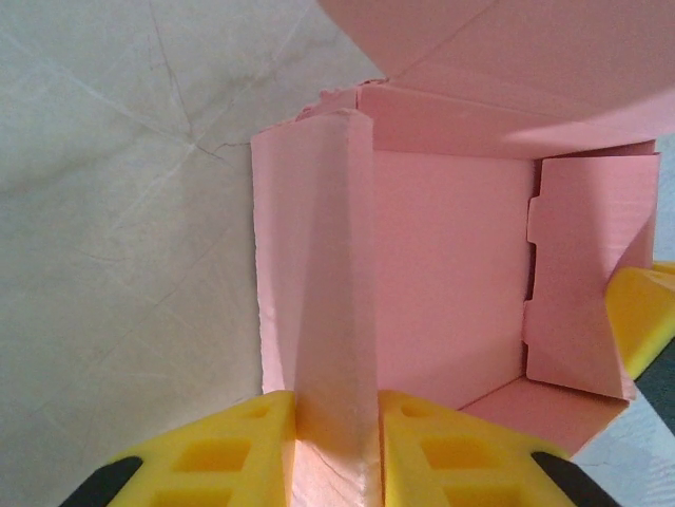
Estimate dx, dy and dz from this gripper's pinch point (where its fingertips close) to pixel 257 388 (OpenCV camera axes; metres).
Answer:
(-0.020, 0.000, 0.017)

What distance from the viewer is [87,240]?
8.2 cm

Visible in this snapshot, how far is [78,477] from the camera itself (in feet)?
0.282

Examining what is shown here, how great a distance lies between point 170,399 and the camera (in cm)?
9.6

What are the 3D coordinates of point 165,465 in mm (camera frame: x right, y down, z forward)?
(-25, 31, 61)

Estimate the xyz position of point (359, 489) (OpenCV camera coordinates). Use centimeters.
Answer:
(0.5, 4.5, 7.9)

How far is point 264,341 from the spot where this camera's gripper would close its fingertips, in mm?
25

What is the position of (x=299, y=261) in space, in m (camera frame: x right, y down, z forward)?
(-0.007, 0.001, 0.087)

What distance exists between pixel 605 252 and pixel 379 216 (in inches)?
4.07

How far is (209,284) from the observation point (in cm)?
9.9

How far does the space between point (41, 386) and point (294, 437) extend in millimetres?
52

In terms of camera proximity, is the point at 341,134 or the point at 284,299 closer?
the point at 341,134

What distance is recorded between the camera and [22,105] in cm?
7.4

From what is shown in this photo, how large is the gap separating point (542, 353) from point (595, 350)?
0.021 m

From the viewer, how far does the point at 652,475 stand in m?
0.348

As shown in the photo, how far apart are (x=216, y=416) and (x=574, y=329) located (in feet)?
0.523

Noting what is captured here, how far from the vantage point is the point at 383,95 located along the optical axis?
85 millimetres

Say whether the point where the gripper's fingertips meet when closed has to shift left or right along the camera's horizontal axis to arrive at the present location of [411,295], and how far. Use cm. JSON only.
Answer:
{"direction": "right", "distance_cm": 2.6}

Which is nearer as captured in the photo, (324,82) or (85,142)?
(85,142)

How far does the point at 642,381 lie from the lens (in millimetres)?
139

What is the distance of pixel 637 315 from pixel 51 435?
180 millimetres

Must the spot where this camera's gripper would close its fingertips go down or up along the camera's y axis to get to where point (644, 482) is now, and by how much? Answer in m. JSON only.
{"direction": "down", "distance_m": 0.152}

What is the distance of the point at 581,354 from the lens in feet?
0.573

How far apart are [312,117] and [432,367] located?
10.6cm

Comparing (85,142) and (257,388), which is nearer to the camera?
(85,142)
